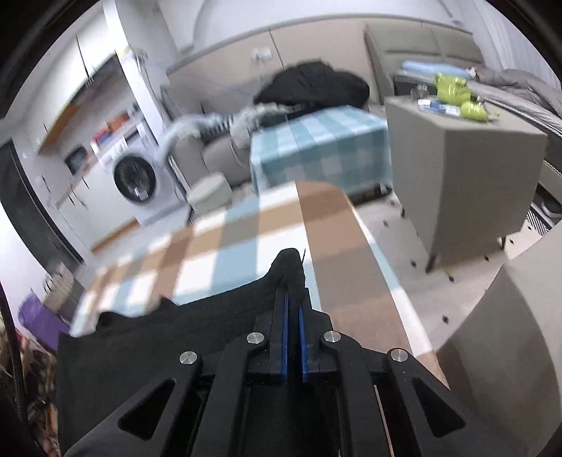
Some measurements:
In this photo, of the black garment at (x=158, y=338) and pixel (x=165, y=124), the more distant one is pixel (x=165, y=124).
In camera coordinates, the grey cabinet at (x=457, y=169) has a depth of 12.9 inches.
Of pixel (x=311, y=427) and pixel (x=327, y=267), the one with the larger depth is pixel (x=327, y=267).
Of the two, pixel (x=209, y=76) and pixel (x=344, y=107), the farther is pixel (x=209, y=76).
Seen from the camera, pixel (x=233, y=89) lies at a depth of 73.3 inches.
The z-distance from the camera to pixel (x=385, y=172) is 33.9 inches.
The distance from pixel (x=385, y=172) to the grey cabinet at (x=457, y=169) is 22.2 inches.
